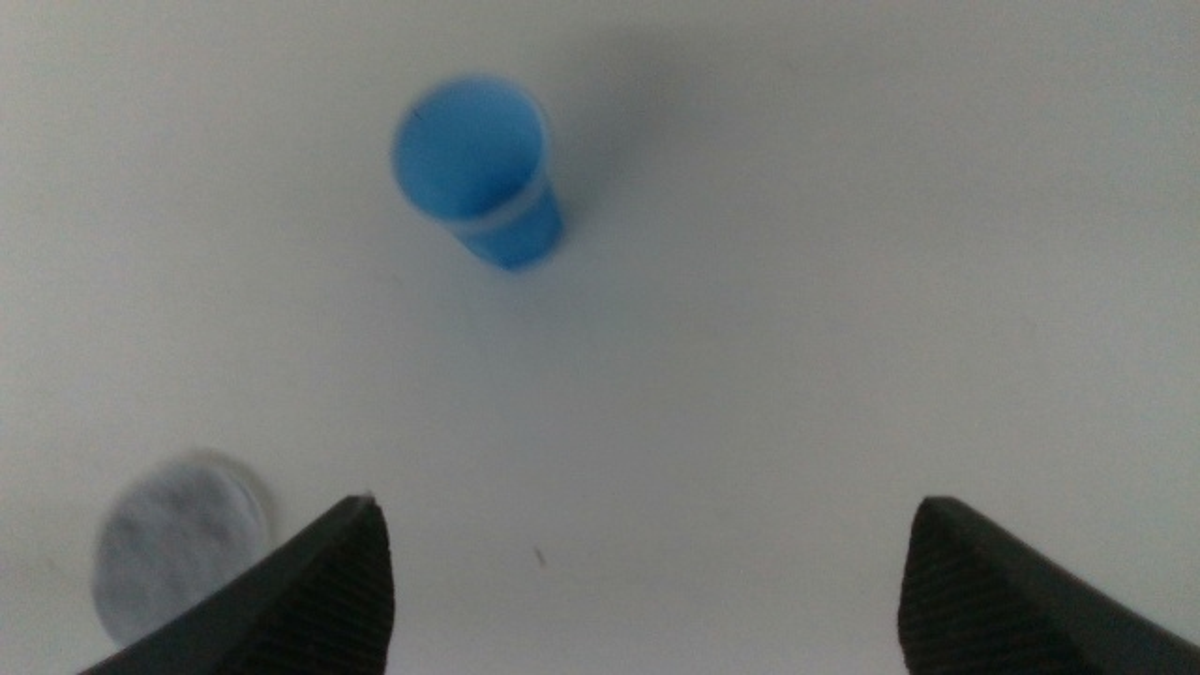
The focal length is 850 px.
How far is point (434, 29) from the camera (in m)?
0.475
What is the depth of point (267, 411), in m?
0.418
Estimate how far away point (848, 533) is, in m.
0.361
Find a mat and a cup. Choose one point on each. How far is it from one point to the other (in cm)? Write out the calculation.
Mat: at (182, 540), depth ≈ 40.3 cm
Cup: at (477, 169), depth ≈ 41.1 cm
Difference in the image plane ≈ 22.5 cm
Depth difference = 41.1 - 40.3 = 0.8 cm
Total distance = √(difference in the image plane² + depth difference²) = √(22.5² + 0.8²) = 22.5 cm
